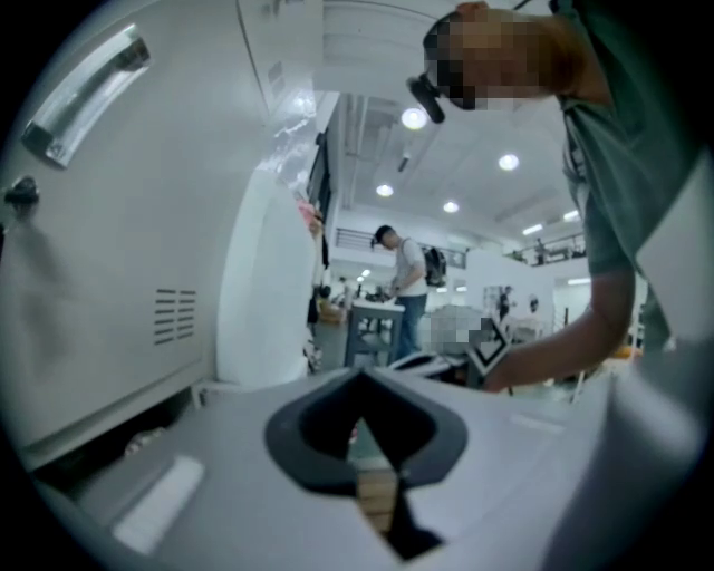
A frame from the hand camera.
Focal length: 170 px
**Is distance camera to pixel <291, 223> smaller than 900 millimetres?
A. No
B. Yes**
B. Yes

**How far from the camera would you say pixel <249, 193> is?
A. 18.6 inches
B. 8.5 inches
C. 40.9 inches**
B. 8.5 inches

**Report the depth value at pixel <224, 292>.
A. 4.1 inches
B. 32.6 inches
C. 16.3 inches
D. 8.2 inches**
D. 8.2 inches

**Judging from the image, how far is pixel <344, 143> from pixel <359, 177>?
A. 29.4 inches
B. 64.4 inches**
B. 64.4 inches

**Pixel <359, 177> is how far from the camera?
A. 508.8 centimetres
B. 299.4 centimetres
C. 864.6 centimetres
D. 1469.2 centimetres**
A. 508.8 centimetres

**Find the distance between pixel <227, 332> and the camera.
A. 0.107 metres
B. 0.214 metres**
B. 0.214 metres

